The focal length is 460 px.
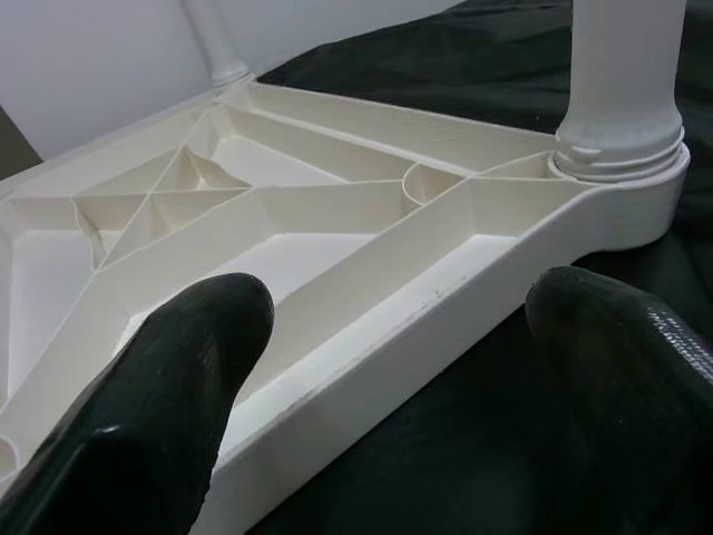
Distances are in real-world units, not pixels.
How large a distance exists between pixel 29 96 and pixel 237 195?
1.345 ft

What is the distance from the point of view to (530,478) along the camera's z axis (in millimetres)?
136

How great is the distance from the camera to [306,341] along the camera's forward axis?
0.612 ft

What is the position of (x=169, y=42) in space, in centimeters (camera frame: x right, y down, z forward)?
(-23.7, -27.3, 55.6)

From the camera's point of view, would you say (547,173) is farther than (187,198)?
No

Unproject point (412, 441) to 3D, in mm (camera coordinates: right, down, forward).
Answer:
(17, 59, 151)

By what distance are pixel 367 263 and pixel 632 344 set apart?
0.425 feet

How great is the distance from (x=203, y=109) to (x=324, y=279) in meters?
0.392

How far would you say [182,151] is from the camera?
36.6cm

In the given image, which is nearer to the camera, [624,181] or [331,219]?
[624,181]

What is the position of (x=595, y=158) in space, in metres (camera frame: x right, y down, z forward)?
(0.097, -0.044, 0.188)

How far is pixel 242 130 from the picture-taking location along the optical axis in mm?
461

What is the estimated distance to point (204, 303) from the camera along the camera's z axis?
3.11 inches

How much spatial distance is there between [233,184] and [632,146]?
258mm

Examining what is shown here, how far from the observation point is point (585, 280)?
0.085 metres

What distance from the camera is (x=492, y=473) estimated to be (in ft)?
0.456

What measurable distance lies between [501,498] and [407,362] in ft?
0.164

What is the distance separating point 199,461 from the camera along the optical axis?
70 millimetres

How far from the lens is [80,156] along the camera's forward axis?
451mm

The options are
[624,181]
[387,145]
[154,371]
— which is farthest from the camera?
[387,145]

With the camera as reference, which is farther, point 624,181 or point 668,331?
point 624,181

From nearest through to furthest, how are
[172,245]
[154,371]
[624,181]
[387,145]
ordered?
[154,371] → [624,181] → [172,245] → [387,145]
